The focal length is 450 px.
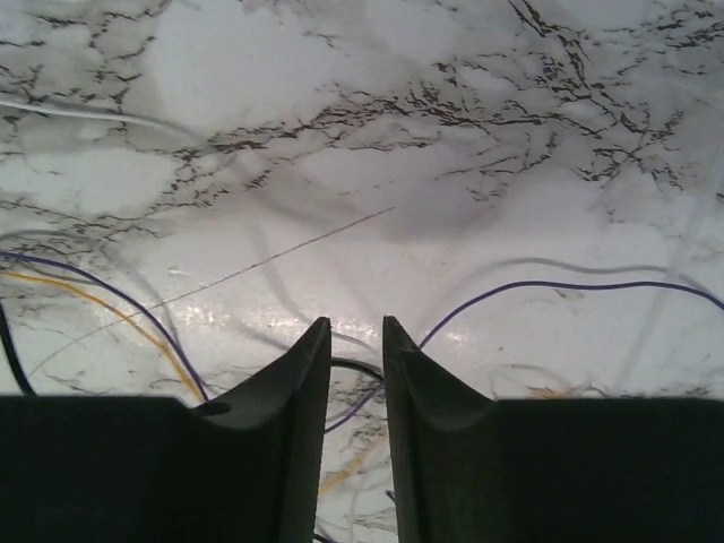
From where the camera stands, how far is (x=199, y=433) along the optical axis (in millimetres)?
39

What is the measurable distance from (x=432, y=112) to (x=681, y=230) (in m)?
0.11

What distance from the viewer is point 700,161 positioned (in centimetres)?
16.3

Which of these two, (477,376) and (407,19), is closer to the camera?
(407,19)

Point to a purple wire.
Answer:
(541, 283)

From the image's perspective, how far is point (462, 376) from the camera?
203 millimetres

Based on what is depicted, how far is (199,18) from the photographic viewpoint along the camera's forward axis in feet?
0.48

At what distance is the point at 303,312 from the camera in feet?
0.62

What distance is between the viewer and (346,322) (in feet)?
0.63

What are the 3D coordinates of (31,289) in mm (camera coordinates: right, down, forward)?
(-142, 7, 188)

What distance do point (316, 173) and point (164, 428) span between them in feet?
0.47

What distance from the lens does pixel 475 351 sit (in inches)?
7.76

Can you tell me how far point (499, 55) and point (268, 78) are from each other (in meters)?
0.08

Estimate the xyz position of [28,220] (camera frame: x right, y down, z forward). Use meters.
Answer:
(-0.134, -0.021, 0.175)

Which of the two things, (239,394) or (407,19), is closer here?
(239,394)

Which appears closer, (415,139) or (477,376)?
(415,139)

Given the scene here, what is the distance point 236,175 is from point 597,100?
133 mm

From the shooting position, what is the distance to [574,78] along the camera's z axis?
0.500 feet
